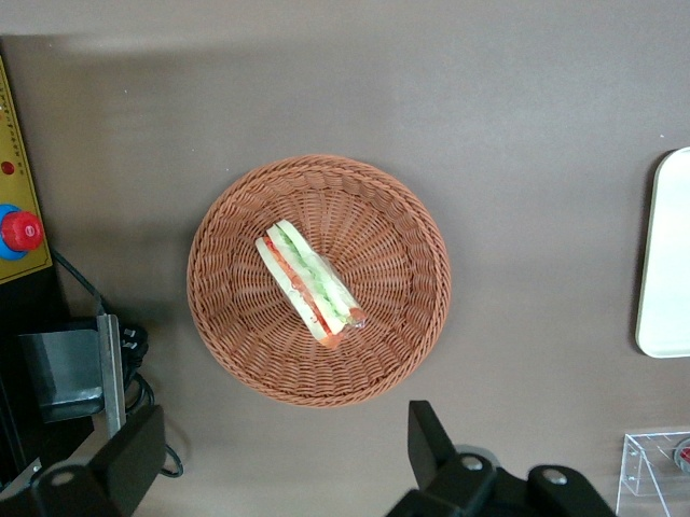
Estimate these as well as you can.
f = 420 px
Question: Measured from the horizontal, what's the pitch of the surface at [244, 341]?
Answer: 57 deg

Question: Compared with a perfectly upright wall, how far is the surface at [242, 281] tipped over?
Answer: 88 deg

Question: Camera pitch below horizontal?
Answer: 77 deg

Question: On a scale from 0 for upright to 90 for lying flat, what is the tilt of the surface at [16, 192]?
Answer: 2 deg

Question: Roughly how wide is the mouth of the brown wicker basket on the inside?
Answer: 11 inches

